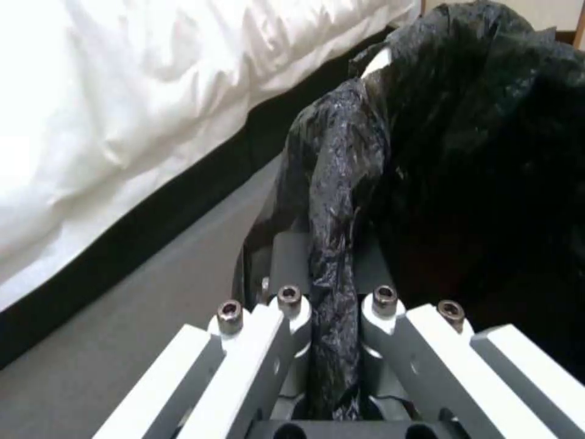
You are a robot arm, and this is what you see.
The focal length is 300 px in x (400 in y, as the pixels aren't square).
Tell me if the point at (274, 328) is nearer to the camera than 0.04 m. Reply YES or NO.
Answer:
NO.
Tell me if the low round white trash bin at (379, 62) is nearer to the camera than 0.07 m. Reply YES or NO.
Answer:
NO.
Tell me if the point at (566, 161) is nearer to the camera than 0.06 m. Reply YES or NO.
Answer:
NO.
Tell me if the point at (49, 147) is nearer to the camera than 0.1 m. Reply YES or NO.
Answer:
NO.
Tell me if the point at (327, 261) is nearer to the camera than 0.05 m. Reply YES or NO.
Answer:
NO.
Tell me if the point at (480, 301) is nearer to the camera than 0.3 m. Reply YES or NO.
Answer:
YES.
